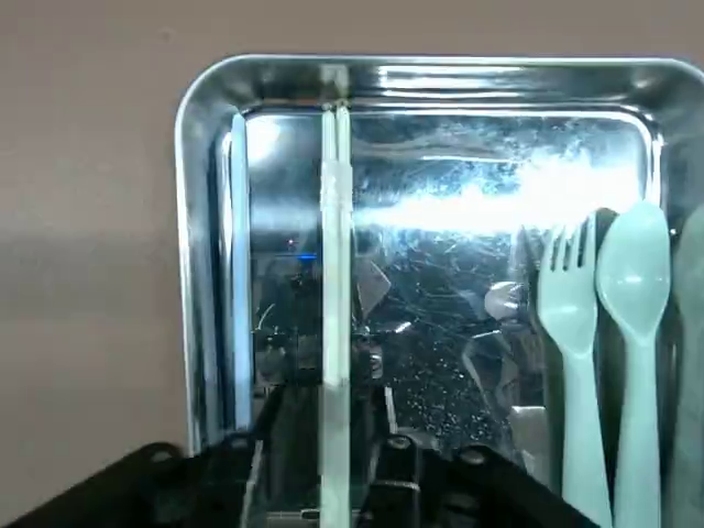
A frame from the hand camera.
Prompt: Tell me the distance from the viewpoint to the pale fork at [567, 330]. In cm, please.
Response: Approximately 17.7 cm.

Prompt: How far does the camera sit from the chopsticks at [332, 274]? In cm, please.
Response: Approximately 16.8 cm.

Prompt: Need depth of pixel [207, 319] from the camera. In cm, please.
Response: Approximately 16.8 cm.

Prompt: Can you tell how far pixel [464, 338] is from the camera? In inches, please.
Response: Approximately 7.1 in.

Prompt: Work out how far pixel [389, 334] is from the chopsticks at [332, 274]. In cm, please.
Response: Approximately 3.8 cm.

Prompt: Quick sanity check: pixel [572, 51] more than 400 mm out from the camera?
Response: No.

